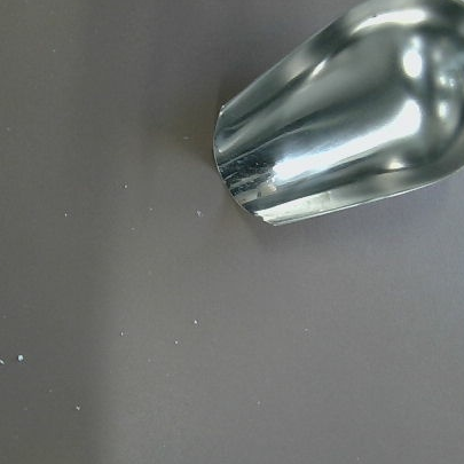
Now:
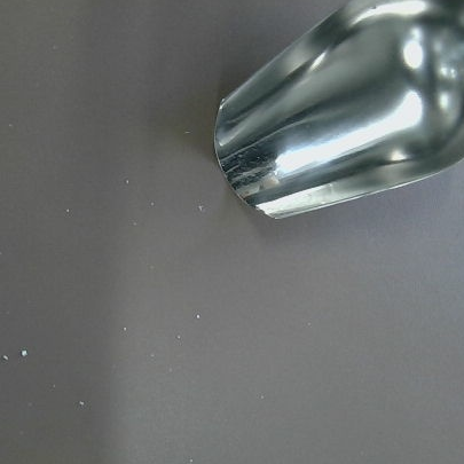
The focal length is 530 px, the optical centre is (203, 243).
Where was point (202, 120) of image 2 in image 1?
[201, 126]
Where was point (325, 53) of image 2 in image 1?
[325, 61]
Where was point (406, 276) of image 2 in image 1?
[402, 283]
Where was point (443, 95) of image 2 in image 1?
[442, 104]
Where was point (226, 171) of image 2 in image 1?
[225, 177]
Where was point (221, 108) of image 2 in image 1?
[221, 114]
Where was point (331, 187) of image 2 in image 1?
[329, 194]
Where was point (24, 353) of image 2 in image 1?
[20, 358]
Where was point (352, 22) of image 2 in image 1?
[352, 30]
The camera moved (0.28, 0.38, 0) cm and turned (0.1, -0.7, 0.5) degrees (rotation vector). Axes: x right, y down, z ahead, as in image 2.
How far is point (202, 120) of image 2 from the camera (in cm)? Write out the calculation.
In image 1: (201, 126)
Lens distortion: small
Corrected for the turn = (201, 126) rotated by (-0.1, 0.7, -0.5) degrees = (206, 127)
Parallax in y = 127 - 120 = 7 px, too small to triangulate
Depth by eye ≈ 29.9 cm
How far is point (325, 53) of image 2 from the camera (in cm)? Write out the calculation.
In image 1: (325, 61)
Lens distortion: small
Corrected for the turn = (325, 61) rotated by (-0.1, 0.7, -0.5) degrees = (330, 60)
Parallax in y = 60 - 53 = 7 px, too small to triangulate
Depth by eye ≈ 27.0 cm
